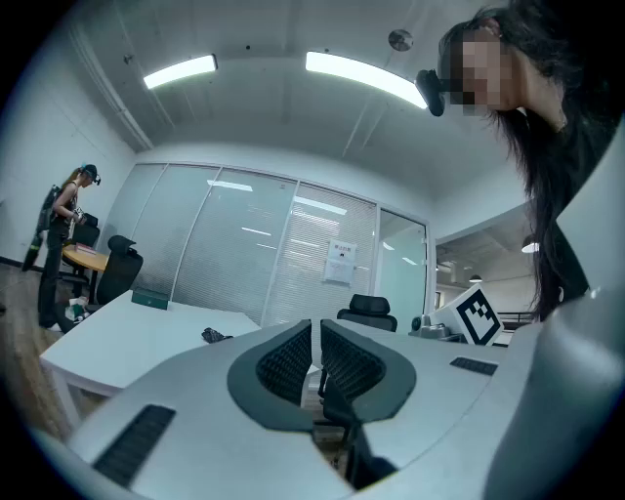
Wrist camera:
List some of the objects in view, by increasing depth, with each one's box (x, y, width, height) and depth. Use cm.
black office chair: [317, 294, 80, 103], 117.1 cm
white paper sign: [323, 239, 34, 45], 160.3 cm

